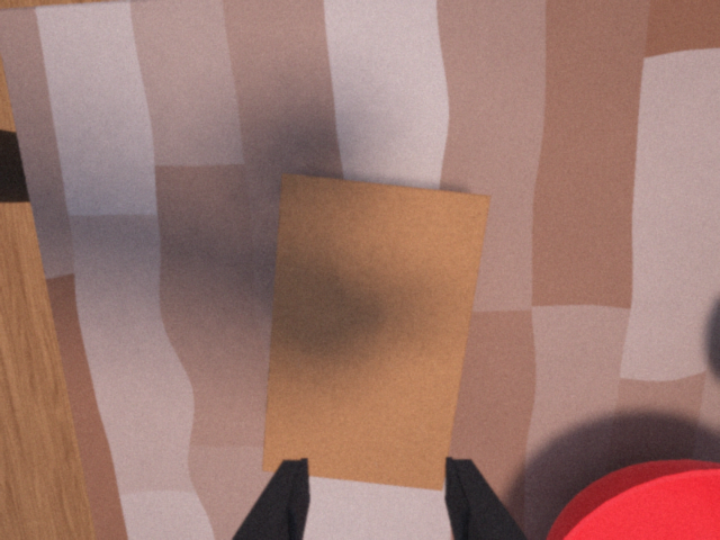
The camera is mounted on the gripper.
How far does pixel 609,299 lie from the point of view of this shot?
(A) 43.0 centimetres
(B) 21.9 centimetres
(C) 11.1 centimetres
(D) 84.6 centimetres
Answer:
B
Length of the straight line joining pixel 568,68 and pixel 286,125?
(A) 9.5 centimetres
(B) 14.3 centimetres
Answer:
B
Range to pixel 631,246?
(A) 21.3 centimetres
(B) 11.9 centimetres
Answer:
A
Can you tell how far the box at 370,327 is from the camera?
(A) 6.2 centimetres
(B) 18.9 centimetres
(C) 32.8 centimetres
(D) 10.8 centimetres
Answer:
B
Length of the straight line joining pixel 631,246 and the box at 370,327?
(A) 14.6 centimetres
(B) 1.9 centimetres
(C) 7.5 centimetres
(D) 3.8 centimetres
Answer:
A
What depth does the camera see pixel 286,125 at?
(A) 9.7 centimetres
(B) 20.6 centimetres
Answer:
B
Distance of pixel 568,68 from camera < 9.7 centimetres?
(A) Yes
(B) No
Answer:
B
